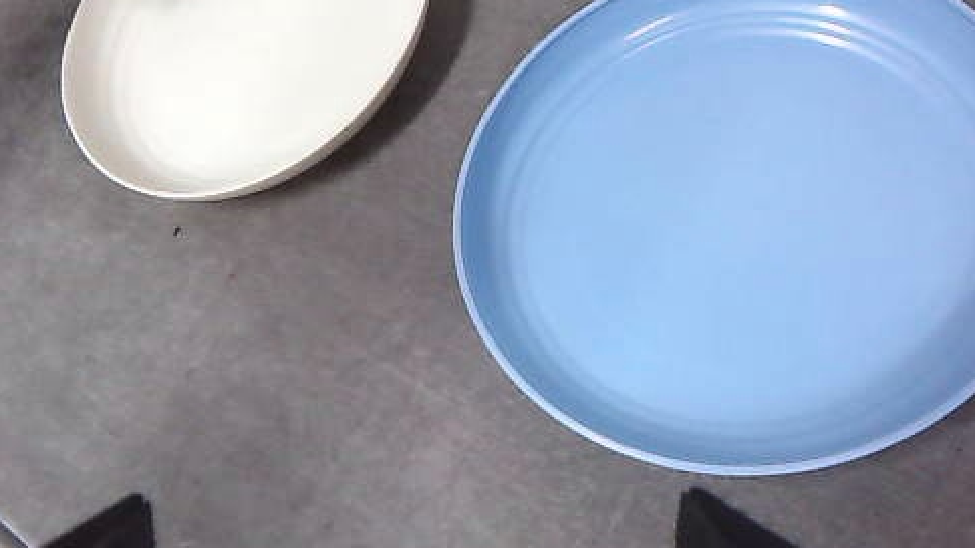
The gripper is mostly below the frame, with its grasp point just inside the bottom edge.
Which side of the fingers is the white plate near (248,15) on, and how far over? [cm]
Approximately 8.4 centimetres left.
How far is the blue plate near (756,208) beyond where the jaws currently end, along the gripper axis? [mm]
Around 218 millimetres to go.
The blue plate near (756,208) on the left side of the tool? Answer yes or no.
No
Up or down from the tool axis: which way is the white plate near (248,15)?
Move the gripper up.
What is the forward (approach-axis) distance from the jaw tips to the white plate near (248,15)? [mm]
Roughly 378 millimetres.
